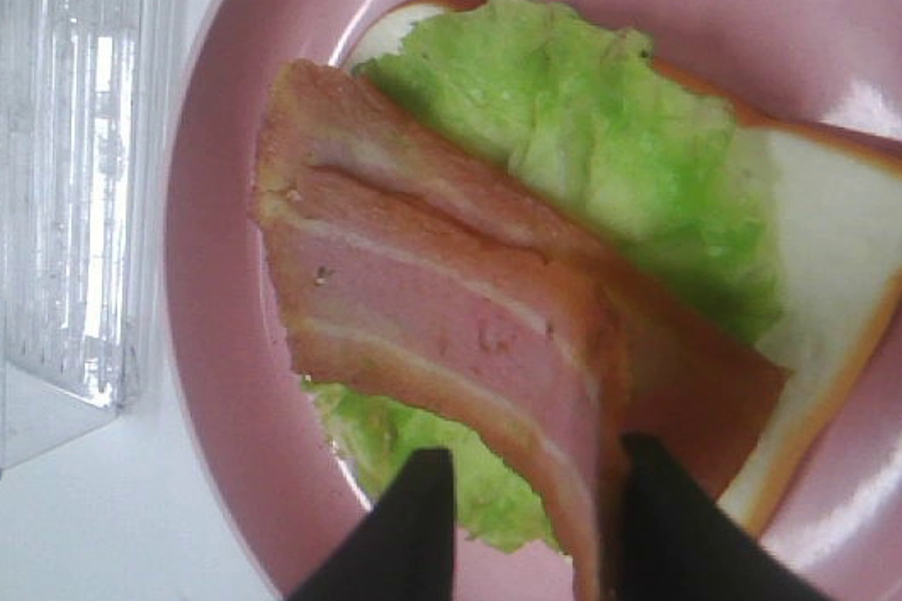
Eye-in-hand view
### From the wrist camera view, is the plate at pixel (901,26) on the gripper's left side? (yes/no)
no

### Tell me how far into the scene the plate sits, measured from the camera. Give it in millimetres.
I'd say 148mm.

